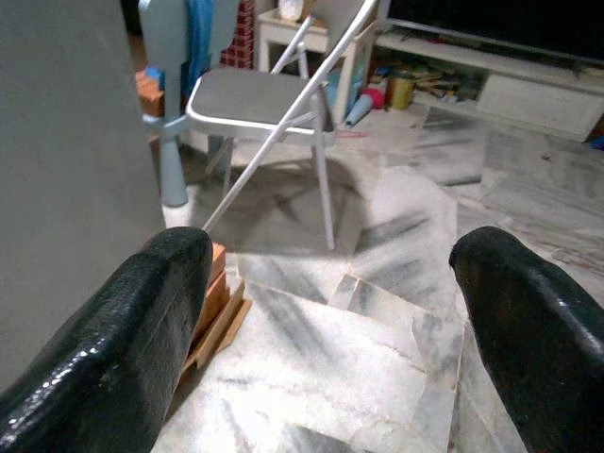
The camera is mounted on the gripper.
Let me check the distance from the surface at (487, 280) to the surface at (564, 360). Use centimeters. Format: JSON
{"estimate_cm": 2.5}

What is the depth value of the surface at (464, 250) (centimeters)? Format: JSON
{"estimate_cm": 9.4}

The surface at (564, 360) and the surface at (490, 263): which of them is farther from the lens? Format: JSON
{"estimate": "surface at (490, 263)"}

As seen in the photo, which lies farther from the camera: the surface at (320, 168) or the surface at (568, 262)? Format: JSON
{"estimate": "surface at (568, 262)"}

Tell me the distance from the viewpoint to the surface at (487, 280). Use centimeters. Format: JSON
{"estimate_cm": 8.6}

Does the surface at (394, 245) fall at a range of less than 220 centimeters from the camera? Format: JSON
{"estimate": true}

